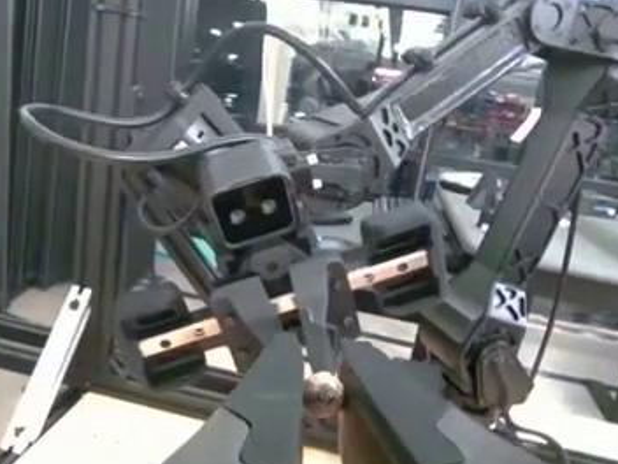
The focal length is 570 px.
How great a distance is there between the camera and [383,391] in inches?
3.13

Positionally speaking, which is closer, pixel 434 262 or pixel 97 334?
pixel 434 262

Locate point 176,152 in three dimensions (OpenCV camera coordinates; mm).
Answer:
(-74, -44, 312)

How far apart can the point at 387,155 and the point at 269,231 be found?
4.85 inches

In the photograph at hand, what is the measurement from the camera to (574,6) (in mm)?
445

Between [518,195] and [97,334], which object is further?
[97,334]

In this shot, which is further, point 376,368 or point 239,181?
point 239,181

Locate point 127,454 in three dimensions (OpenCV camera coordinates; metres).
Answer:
(-0.158, 0.193, 0.476)

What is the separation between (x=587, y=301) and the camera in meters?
0.790

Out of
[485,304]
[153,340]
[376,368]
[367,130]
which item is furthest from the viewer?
[485,304]

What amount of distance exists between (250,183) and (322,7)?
10.664 ft

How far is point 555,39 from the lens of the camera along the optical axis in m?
0.443

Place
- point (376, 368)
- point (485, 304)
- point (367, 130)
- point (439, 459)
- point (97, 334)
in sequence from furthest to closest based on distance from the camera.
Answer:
point (97, 334)
point (485, 304)
point (367, 130)
point (376, 368)
point (439, 459)

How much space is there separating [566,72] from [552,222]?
0.395 feet

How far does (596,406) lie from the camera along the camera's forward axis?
2428 mm

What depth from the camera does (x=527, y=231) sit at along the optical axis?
48.8cm

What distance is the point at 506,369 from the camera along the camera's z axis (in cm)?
49.0

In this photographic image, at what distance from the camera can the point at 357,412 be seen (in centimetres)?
8.1

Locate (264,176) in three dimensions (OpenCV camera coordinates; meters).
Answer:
(-0.023, -0.028, 0.290)

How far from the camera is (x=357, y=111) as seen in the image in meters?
0.399

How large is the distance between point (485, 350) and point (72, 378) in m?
0.399

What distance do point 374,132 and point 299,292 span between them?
5.64 inches

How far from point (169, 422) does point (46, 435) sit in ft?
0.364
